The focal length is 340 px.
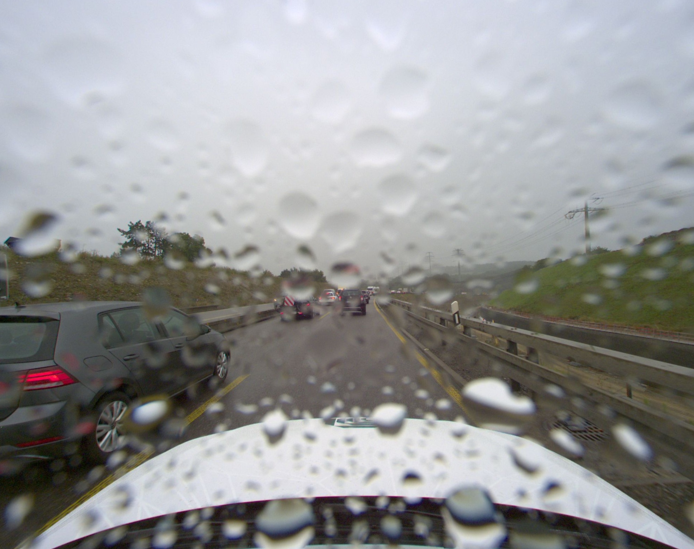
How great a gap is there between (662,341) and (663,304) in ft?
47.1

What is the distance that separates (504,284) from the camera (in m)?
6.43

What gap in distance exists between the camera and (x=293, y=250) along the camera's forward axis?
17.3m

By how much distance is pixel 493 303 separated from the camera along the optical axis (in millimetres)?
6494

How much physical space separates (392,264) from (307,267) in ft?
50.8

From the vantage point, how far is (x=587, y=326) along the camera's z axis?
67.0 metres

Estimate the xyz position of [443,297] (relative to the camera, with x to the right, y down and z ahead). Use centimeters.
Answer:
(192, 45, 680)

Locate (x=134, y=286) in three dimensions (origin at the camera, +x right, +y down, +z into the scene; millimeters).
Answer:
(-21049, 1215, 33908)

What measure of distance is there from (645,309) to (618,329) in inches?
329

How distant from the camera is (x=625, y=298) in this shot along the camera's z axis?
7010 centimetres

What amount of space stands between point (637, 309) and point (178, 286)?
76.9 meters

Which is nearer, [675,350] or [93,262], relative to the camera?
[93,262]

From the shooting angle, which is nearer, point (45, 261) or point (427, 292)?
point (427, 292)

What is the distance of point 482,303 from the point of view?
6.57 metres

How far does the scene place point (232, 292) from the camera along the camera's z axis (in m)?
55.0

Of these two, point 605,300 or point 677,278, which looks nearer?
point 677,278

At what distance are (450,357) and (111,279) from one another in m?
35.4

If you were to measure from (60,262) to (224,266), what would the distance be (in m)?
38.7

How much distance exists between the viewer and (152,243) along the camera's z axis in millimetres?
71989

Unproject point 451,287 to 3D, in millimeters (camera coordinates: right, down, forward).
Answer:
(2078, 267, 6776)

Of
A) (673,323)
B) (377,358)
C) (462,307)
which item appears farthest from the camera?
(673,323)

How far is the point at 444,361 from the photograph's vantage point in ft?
21.6

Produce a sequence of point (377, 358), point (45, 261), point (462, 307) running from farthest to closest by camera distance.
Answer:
point (45, 261) → point (377, 358) → point (462, 307)
